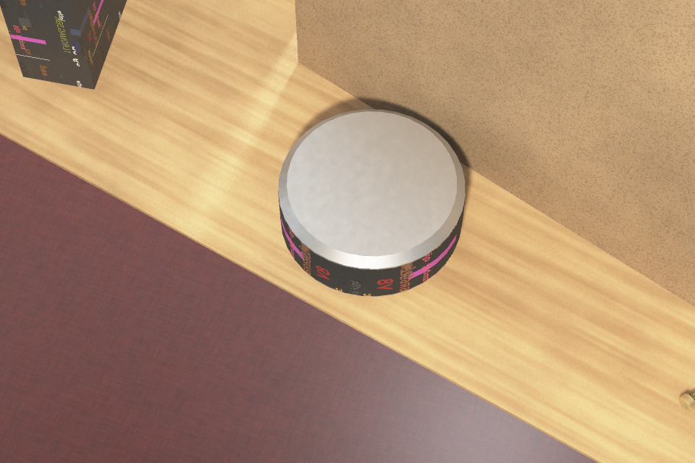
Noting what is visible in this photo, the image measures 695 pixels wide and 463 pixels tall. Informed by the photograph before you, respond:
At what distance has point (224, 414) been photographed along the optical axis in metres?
1.68

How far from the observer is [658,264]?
2.269 ft

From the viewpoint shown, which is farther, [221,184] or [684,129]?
[221,184]

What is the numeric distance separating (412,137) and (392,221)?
1.81 inches

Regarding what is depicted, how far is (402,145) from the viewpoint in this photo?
70.2cm

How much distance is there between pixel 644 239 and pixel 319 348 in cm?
105.3

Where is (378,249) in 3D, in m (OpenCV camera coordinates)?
(0.014, 0.008, 0.674)

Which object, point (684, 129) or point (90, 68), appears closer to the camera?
point (684, 129)

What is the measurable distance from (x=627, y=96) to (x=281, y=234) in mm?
186

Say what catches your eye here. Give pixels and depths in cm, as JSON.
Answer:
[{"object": "can", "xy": [371, 202], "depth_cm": 68.6}]

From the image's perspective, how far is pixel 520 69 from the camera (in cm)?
64.8

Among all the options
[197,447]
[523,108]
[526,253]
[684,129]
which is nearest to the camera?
[684,129]

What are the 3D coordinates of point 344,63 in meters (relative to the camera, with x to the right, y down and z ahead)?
(-0.002, -0.081, 0.740)

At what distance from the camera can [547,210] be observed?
0.72m

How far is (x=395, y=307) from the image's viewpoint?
2.295ft

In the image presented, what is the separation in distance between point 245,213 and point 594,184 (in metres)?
0.17

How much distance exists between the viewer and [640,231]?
68.1cm

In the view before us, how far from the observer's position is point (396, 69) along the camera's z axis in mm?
713
